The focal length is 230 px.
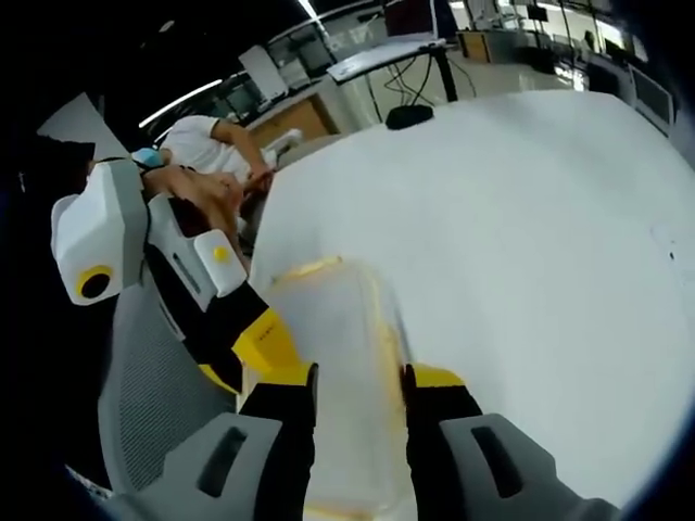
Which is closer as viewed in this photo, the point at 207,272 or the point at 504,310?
the point at 207,272

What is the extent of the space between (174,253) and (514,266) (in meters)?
0.250

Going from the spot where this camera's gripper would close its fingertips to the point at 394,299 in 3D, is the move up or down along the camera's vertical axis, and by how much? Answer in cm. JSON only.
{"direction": "up", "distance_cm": 2.3}

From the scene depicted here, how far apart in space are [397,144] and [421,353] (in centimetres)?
33.4

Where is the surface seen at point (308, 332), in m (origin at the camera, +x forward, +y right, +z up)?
(0.222, -0.049, -0.070)

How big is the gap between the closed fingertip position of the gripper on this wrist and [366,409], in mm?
75

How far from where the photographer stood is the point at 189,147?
0.580m

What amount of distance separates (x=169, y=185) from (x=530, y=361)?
0.286 m

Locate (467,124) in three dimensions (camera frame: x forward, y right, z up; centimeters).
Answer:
(32.0, 19.6, 25.0)

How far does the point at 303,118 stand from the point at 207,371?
5.898ft

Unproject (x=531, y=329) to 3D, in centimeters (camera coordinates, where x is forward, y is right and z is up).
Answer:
(14.2, 14.1, -5.3)

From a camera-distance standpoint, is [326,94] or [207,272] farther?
[326,94]

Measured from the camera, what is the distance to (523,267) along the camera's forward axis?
0.558 ft

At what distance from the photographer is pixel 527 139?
248 millimetres

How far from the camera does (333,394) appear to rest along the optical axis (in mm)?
180

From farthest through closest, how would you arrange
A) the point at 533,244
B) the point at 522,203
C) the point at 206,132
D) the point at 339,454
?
the point at 206,132 > the point at 522,203 > the point at 533,244 > the point at 339,454

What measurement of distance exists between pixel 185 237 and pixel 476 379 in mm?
208

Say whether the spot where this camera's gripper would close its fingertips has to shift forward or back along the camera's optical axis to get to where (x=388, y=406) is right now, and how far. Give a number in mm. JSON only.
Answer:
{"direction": "forward", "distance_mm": 30}

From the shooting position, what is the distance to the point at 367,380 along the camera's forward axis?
176 millimetres

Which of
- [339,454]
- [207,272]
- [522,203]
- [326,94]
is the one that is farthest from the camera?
[326,94]

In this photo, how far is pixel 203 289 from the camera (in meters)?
0.089

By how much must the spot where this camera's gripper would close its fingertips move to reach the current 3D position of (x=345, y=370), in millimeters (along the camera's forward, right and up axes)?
(60, -22, -39)

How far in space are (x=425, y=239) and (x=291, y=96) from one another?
185.5cm

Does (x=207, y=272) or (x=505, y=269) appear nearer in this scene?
(x=207, y=272)

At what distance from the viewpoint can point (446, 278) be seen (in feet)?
0.652

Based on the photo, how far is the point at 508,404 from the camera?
4.74 inches

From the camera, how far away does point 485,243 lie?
0.199 meters
